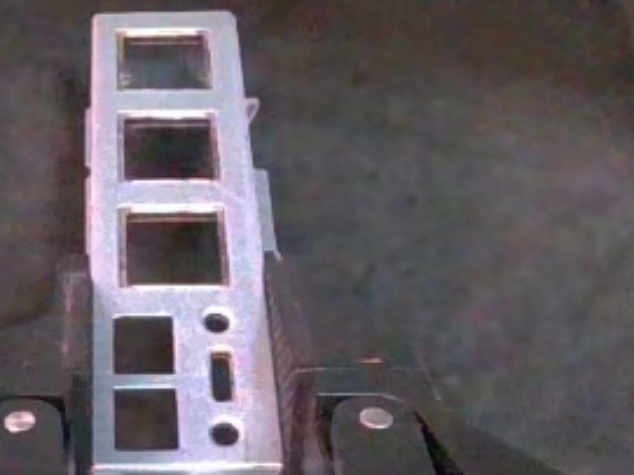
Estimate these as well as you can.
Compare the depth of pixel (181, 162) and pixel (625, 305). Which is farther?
pixel (625, 305)
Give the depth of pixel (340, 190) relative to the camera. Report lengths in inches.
around 10 inches
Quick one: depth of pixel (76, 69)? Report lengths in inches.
around 9 inches
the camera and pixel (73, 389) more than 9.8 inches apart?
nope
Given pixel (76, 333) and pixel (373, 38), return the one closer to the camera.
pixel (76, 333)
